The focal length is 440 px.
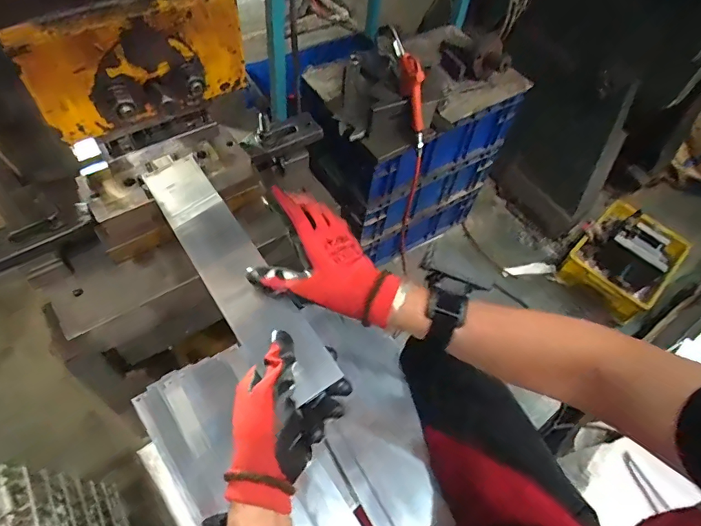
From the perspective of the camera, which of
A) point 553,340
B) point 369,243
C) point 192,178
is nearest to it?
point 553,340

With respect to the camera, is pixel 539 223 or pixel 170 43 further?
pixel 539 223

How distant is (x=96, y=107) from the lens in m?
0.359

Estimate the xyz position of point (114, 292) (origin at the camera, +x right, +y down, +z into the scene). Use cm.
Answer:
(-27.7, 3.5, 52.2)

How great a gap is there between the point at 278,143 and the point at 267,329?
0.289 metres

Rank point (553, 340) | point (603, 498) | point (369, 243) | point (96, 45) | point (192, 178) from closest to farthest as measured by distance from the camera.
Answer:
1. point (96, 45)
2. point (553, 340)
3. point (192, 178)
4. point (603, 498)
5. point (369, 243)

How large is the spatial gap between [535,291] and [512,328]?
1064mm

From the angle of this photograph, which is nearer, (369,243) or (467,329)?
(467,329)

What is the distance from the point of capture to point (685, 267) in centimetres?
133.9

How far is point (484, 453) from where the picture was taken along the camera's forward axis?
508 mm

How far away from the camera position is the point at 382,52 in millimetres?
1079

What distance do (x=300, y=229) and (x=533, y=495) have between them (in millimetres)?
378

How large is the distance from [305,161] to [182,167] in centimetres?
16.8

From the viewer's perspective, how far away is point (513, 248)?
1.487 m

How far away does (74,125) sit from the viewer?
35.9 cm

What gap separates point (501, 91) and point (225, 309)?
0.997m

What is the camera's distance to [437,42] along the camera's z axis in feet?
3.852

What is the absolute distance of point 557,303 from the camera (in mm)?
1361

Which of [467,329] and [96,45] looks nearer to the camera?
[96,45]

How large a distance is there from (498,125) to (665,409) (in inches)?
39.15

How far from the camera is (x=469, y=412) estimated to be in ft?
1.742

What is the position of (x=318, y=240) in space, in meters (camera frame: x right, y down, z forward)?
(-0.030, -0.021, 0.417)

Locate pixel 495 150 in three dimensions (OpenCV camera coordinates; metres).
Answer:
(0.416, -0.322, 1.279)
